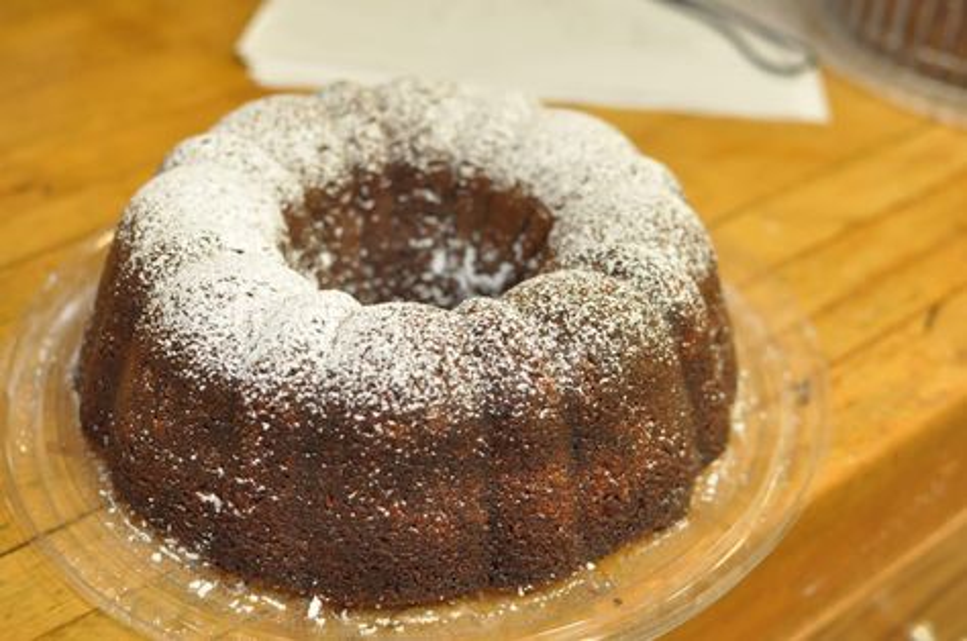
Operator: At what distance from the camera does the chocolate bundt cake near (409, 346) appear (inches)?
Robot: 31.6 in
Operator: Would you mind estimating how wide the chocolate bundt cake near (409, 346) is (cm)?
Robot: 24.5 cm
